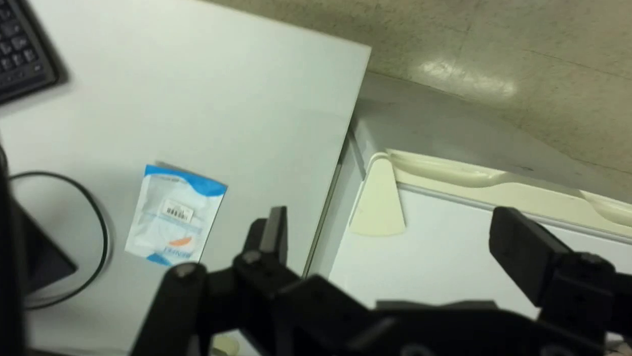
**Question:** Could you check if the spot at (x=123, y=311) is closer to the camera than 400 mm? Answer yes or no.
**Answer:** no

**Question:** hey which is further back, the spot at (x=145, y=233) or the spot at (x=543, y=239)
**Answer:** the spot at (x=145, y=233)

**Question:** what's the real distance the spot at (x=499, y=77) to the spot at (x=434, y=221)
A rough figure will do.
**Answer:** approximately 987 mm

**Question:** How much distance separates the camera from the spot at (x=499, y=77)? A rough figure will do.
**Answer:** approximately 1259 mm

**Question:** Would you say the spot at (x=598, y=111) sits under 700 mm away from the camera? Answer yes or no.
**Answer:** no

